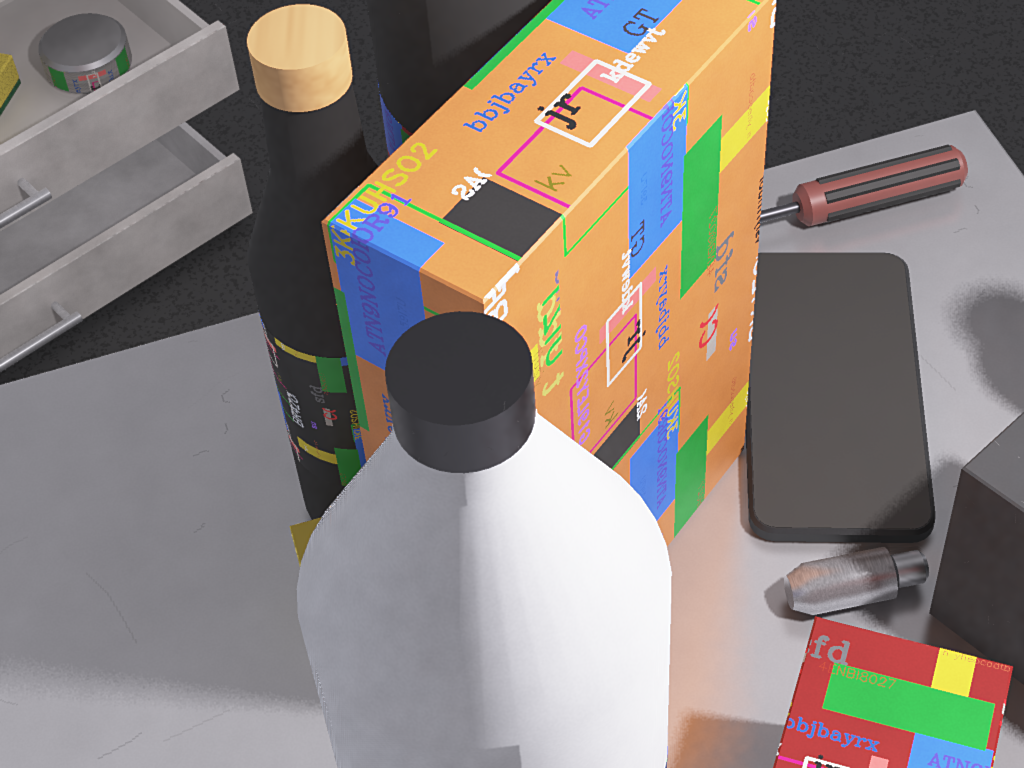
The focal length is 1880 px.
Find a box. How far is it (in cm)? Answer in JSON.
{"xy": [585, 232], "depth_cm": 53.2}
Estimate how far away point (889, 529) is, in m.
0.713
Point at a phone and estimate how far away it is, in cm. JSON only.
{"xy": [836, 402], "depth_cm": 75.3}
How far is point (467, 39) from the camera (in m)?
0.603
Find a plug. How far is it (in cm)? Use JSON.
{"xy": [853, 579], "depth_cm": 68.8}
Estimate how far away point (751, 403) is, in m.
0.755
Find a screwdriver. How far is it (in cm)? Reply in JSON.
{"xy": [875, 186], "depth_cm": 81.4}
